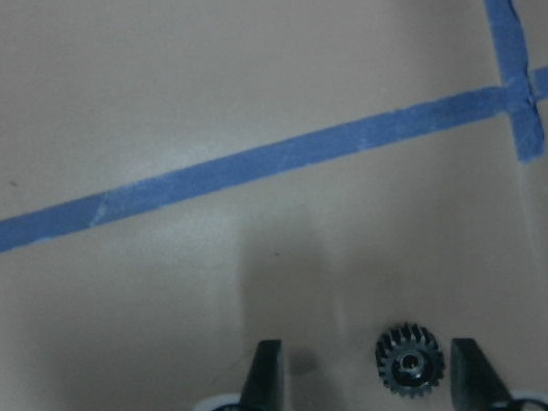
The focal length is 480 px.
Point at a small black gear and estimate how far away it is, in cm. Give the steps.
Location: (410, 356)
Edge pixels: (392, 327), (425, 392)
Size in the image = √((425 − 392)² + (392 − 327)²) = 73 px
Physical size ≈ 2.3 cm
Distance = focal length × physical size ÷ size in the image = 480 × 2.3 ÷ 73 = 15.1 cm
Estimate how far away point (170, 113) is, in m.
0.15
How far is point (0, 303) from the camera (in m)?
0.16
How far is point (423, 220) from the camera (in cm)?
15.7
